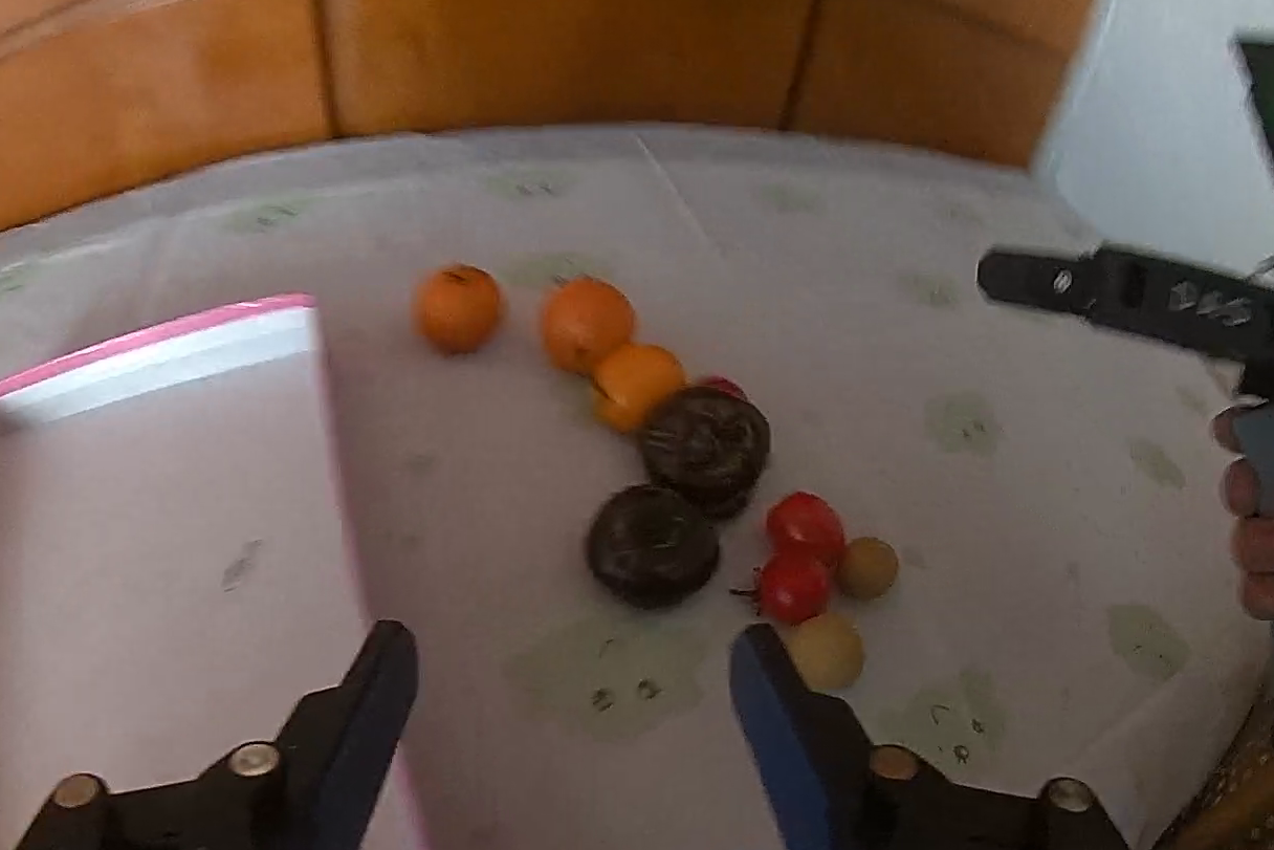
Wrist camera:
**If the shallow pink-rimmed tray at (136,575) must end up exactly halfway across the photo, which way does it travel, right or left?**
right

**To push the shallow pink-rimmed tray at (136,575) out of the shot without it ever being centred, should the camera turn left or right?**
right

